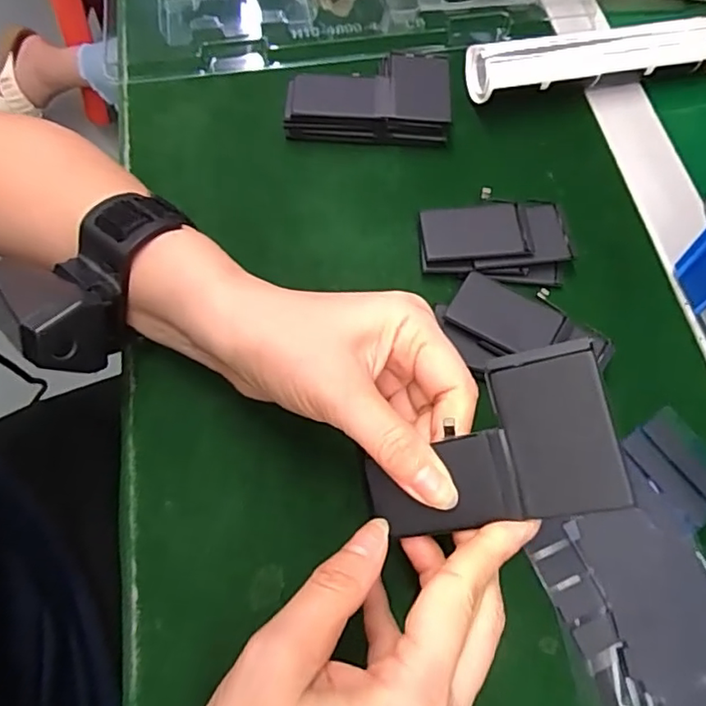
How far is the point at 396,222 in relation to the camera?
0.331 m

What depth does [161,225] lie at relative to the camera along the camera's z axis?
0.843ft

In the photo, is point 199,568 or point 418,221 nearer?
point 199,568

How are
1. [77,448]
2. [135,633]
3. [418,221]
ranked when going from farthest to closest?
[77,448], [418,221], [135,633]

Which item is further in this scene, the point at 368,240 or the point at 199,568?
the point at 368,240

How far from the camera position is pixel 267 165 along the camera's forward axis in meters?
0.350

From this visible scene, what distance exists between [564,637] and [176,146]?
338mm

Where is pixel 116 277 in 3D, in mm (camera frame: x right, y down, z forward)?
(-105, -34, 256)

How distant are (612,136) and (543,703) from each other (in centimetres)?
32.1

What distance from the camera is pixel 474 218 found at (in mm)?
317

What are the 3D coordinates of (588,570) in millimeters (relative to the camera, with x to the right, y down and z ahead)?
(104, 96, 255)

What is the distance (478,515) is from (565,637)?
84mm

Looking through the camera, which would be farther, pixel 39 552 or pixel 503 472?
pixel 39 552

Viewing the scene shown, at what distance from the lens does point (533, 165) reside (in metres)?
0.359

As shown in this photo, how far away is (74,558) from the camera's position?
415mm

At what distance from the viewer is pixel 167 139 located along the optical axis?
359mm

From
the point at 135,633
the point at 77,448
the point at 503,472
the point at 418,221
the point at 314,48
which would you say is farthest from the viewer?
the point at 77,448

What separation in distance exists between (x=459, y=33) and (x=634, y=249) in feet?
0.650

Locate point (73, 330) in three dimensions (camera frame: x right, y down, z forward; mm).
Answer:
(-112, -9, 231)

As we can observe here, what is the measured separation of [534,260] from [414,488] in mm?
159

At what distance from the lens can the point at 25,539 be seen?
1.354ft

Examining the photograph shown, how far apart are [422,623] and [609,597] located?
0.117 meters

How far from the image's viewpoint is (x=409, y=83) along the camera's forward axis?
350 mm
